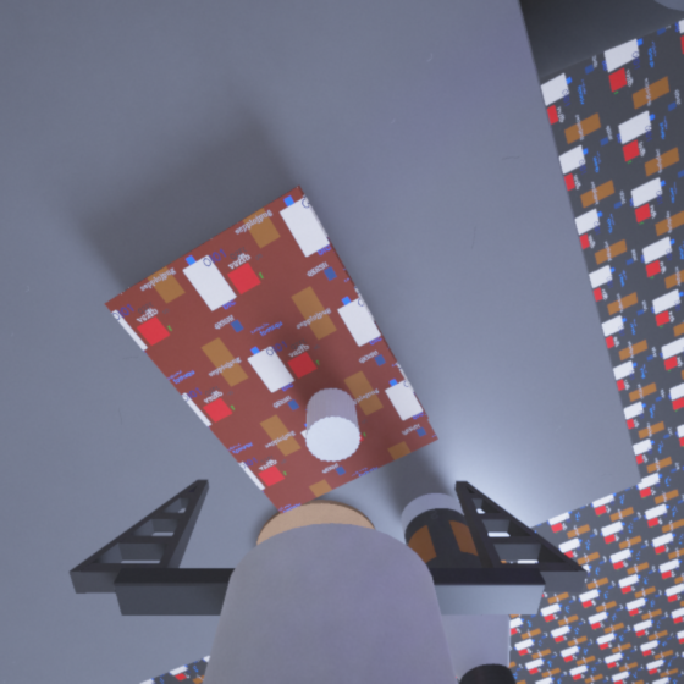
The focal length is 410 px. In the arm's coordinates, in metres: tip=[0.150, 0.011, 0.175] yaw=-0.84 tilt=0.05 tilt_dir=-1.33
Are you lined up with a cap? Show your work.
Cap: at (331, 425)
Going straight down, the gripper lands at: (326, 382)
Error right in the picture ≈ 0.002 m
Error up in the picture ≈ -0.010 m
Picture right, in the arm's axes = (cos(yaw), sin(yaw)) = (cos(-0.84), sin(-0.84)) = (0.667, -0.745)
Picture up, in the arm's axes = (-sin(yaw), cos(yaw)) = (0.745, 0.667)
Move = error right × picture right + error up × picture up = 0.002 × (0.667, -0.745) + (-0.010) × (0.745, 0.667) = (-0.006, -0.008) m
Target = tip + move = (0.150, 0.011) + (-0.006, -0.008) = (0.144, 0.003) m
Length of the move = √((-0.006)² + (-0.008)²) = 0.010 m
Lined up (within 0.02 m)? 0.010 < 0.02, so yes
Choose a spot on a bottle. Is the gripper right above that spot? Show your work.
Bottle: at (454, 547)
Going straight down, the gripper lands at: (326, 382)
Error right in the picture ≈ 0.086 m
Error up in the picture ≈ -0.115 m
Picture right, in the arm's axes = (cos(yaw), sin(yaw)) = (cos(-0.84), sin(-0.84)) = (0.667, -0.745)
Picture up, in the arm's axes = (-sin(yaw), cos(yaw)) = (0.745, 0.667)
Move = error right × picture right + error up × picture up = 0.086 × (0.667, -0.745) + (-0.115) × (0.745, 0.667) = (-0.028, -0.141) m
Target = tip + move = (0.150, 0.011) + (-0.028, -0.141) = (0.122, -0.130) m
Length of the move = √((-0.028)² + (-0.141)²) = 0.144 m
Lined up (within 0.02 m)? 0.144 ≥ 0.02, so no
